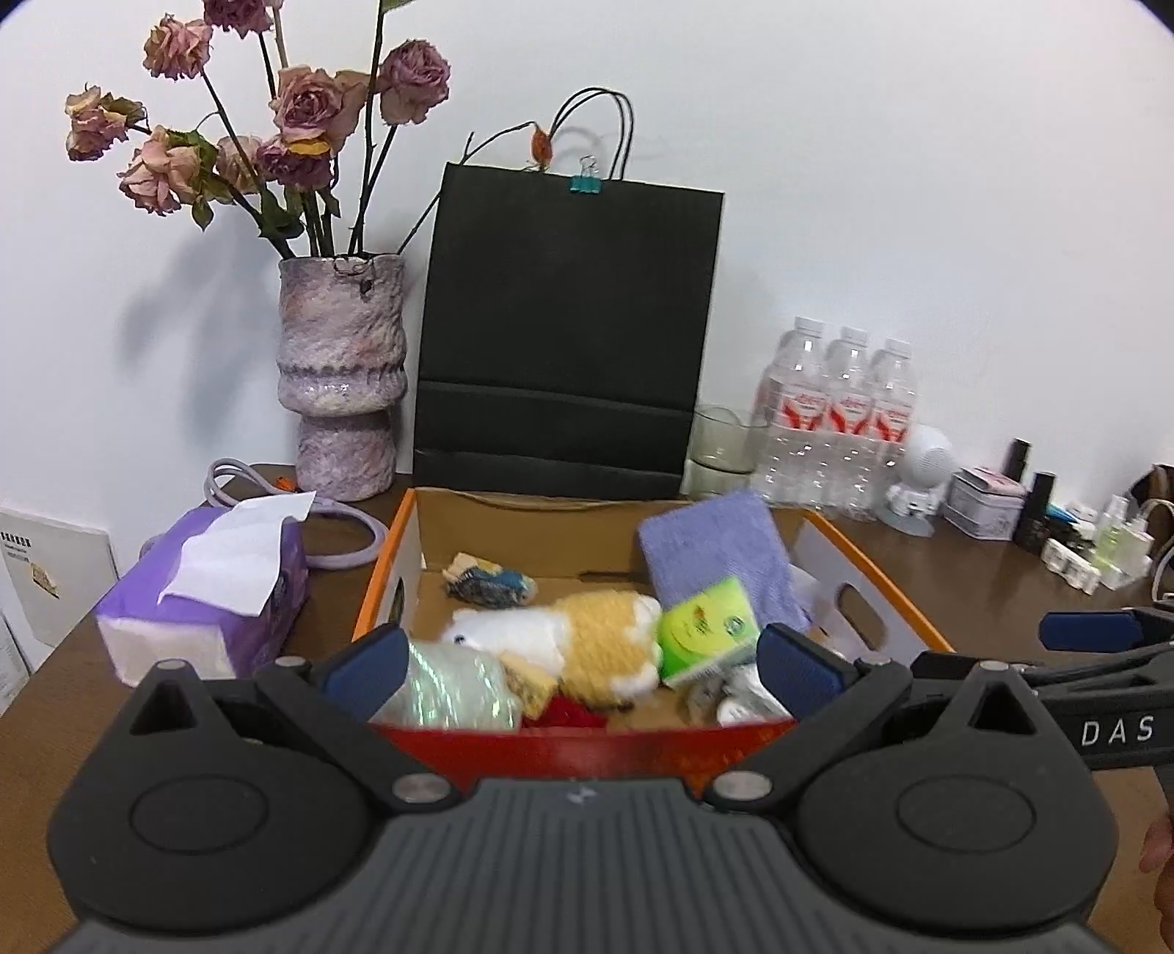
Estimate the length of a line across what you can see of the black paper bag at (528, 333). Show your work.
Actual size: about 24.4 cm
Edge pixels: (423, 321), (702, 354)
Apparent size = sqrt((702 - 423)^2 + (354 - 321)^2) = 281 px
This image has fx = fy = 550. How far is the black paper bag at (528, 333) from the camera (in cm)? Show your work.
Depth = focal length * actual size / apparent size = 550 * 24.4 / 281 = 47.8 cm
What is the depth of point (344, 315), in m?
0.427
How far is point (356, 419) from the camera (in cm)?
48.7
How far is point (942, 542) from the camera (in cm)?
58.8
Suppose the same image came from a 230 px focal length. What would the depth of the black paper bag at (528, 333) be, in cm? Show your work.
Depth = focal length * actual size / apparent size = 230 * 24.4 / 281 = 20.0 cm
